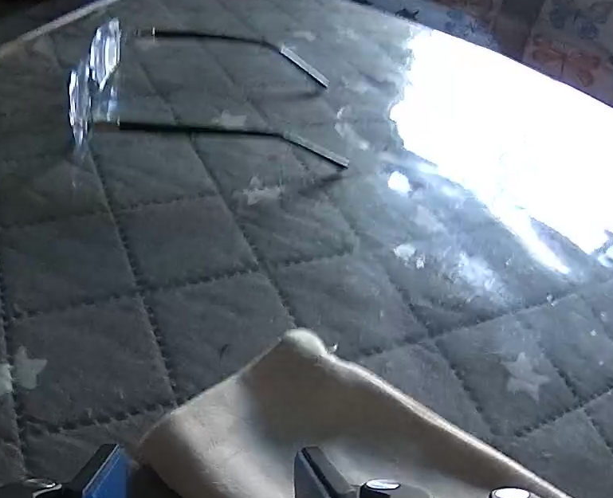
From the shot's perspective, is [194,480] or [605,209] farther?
[605,209]

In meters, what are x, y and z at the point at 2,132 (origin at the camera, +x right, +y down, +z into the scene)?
(-0.159, -0.066, 0.284)

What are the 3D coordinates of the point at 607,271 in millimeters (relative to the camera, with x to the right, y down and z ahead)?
(178, 8, 316)

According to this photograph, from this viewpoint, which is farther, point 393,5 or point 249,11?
point 393,5

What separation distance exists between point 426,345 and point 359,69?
27.3 cm

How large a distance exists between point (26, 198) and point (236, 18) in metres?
0.297

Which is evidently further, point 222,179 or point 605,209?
point 605,209

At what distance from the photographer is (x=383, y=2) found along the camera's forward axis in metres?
1.567

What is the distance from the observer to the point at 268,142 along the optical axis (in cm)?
32.4

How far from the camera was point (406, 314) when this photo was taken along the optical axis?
24.5cm

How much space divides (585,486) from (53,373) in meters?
0.202

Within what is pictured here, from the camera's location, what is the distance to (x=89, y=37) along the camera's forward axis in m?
0.396

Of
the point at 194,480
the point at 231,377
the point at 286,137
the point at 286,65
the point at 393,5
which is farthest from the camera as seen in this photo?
the point at 393,5

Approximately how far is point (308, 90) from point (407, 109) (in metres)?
0.071

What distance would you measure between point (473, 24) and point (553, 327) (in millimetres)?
1580

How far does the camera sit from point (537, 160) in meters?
0.401

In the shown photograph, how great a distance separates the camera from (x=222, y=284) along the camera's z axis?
232mm

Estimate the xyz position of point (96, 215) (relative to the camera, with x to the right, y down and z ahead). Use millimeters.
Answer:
(-91, -16, 248)

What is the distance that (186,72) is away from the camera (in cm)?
37.5

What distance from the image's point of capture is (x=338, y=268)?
25.6 cm

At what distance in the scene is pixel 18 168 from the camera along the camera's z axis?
0.860 ft

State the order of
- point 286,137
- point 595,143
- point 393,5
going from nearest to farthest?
point 286,137 → point 595,143 → point 393,5

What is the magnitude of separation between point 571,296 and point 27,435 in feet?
0.849
